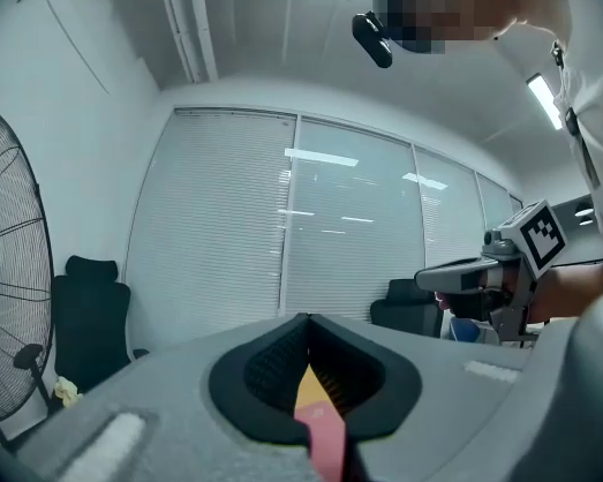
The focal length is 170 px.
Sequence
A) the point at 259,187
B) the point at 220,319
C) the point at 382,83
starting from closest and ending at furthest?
the point at 220,319 < the point at 259,187 < the point at 382,83

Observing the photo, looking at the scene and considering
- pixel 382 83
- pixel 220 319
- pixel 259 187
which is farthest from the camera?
pixel 382 83

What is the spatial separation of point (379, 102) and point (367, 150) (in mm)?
735

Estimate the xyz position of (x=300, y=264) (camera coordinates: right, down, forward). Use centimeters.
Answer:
(-0.7, 14.8, 107.7)

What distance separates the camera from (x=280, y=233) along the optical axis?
108.9 centimetres

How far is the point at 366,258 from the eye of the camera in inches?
45.18

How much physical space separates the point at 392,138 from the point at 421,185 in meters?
0.50

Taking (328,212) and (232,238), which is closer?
(232,238)

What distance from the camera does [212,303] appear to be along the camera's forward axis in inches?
38.07

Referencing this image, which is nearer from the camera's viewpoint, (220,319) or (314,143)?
(220,319)

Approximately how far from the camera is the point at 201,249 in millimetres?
999

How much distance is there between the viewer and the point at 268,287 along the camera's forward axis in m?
1.03

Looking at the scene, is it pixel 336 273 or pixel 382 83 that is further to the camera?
pixel 382 83

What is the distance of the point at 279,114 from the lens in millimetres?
1201

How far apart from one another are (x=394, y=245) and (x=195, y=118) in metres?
1.87

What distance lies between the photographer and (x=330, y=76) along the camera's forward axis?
133.5cm

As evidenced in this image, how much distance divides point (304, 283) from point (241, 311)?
1.393ft

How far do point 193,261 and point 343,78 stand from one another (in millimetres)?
2146

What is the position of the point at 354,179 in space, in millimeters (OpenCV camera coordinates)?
(395, -458, 1215)

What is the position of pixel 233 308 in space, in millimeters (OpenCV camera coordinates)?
(-409, 410, 984)

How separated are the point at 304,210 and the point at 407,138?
4.182ft

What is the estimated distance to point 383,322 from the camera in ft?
3.37

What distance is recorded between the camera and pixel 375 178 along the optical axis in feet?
4.09
